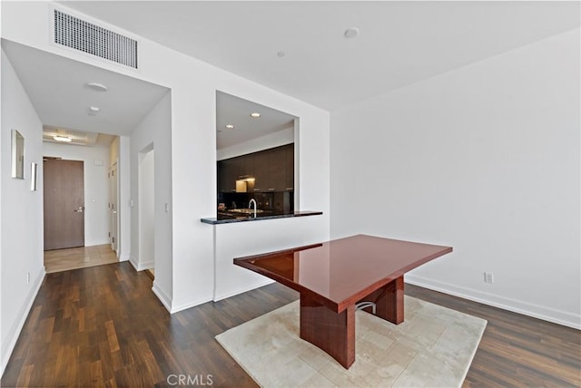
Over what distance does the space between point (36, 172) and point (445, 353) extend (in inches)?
191

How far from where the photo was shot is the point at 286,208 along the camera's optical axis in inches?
212

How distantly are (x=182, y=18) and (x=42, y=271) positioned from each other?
160 inches

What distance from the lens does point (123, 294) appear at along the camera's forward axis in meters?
3.07

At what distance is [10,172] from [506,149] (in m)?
4.72

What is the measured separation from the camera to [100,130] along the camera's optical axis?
4.16 metres

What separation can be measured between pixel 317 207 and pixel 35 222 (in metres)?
3.90

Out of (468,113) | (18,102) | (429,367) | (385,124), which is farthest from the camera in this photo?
(385,124)

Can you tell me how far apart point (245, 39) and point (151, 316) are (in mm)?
2909

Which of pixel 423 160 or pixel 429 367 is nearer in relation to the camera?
pixel 429 367

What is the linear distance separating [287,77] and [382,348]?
3095 millimetres

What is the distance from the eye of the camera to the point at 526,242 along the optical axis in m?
2.59

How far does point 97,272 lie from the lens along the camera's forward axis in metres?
3.94

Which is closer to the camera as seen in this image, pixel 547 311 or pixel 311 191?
pixel 547 311

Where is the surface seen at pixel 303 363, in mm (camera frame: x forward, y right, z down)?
(1816, 95, 1231)

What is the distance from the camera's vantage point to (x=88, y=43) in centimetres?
212

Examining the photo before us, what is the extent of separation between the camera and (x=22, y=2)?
186 cm

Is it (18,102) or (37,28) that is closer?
(37,28)

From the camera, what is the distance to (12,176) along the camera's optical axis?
2.14m

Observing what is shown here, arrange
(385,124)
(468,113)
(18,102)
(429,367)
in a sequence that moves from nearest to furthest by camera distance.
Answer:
(429,367) → (18,102) → (468,113) → (385,124)

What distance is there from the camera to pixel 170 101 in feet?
8.77

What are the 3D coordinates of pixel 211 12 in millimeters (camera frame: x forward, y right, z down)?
(2096, -655, -1519)

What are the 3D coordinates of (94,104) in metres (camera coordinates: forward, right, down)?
(3.05, -2.38, -1.09)
